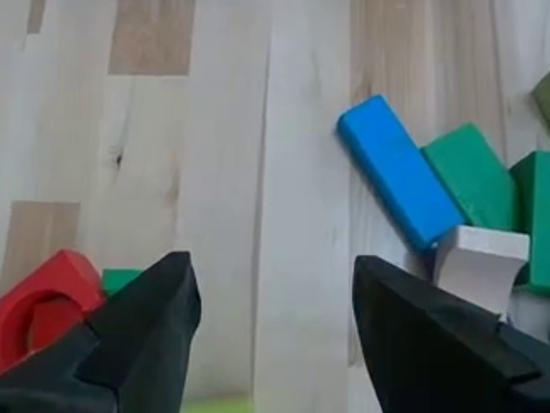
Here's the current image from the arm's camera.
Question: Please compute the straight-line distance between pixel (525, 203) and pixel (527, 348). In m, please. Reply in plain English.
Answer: 0.202 meters

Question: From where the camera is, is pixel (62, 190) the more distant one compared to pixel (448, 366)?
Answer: Yes.

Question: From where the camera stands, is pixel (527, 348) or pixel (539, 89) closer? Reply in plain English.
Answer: Pixel (527, 348) is nearer.

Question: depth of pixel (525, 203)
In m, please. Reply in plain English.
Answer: Looks like 0.255 meters.

